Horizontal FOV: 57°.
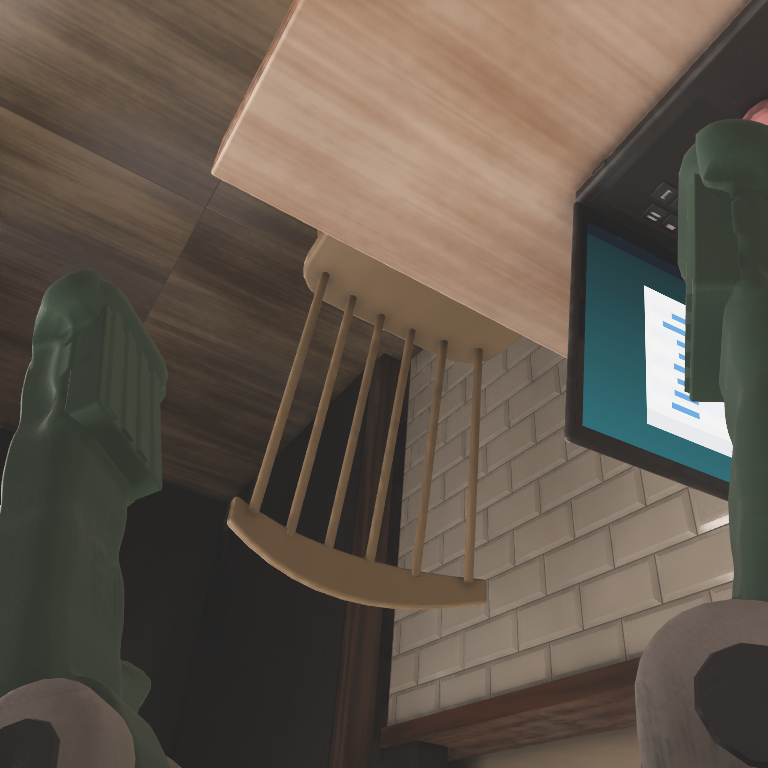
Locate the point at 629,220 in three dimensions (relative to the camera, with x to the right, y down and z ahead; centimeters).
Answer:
(21.4, -14.2, 61.6)

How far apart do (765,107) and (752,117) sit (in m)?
0.01

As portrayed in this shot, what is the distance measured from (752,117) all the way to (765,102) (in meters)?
0.01

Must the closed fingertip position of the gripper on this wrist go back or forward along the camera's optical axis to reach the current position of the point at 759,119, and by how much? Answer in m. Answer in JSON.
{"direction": "forward", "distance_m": 0.378}

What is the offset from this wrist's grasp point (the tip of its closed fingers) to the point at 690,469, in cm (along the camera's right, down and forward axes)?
(23.3, 8.8, 40.8)

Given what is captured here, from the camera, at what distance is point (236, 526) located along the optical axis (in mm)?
897

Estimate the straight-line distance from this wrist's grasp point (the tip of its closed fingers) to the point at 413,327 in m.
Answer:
1.09

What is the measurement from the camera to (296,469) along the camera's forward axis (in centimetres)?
224.3

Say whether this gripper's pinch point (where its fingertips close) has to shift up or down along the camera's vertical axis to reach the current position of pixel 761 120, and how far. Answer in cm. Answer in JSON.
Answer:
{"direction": "up", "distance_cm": 16.8}

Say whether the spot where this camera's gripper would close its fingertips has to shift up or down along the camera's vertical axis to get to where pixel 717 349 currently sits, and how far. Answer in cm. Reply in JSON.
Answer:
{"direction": "down", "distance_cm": 1.8}

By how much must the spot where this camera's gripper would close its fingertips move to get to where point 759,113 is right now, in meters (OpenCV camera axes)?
(0.270, -0.174, 0.378)

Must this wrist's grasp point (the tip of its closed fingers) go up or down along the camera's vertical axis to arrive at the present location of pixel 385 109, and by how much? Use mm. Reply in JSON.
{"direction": "up", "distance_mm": 198}

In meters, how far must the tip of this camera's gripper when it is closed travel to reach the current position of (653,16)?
0.47

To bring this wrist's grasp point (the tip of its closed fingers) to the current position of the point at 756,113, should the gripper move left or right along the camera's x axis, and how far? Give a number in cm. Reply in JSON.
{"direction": "right", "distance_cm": 27.2}

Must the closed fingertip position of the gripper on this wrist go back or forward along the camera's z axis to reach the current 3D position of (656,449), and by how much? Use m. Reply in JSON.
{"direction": "forward", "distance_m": 0.399}

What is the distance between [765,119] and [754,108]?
0.048ft

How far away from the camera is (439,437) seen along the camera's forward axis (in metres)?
1.69

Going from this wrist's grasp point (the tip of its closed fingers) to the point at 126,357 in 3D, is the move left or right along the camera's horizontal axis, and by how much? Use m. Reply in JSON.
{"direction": "left", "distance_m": 0.048}

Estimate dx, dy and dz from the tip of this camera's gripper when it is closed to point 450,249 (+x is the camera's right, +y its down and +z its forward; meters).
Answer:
(0.062, -0.107, 0.545)

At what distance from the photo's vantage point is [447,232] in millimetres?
662
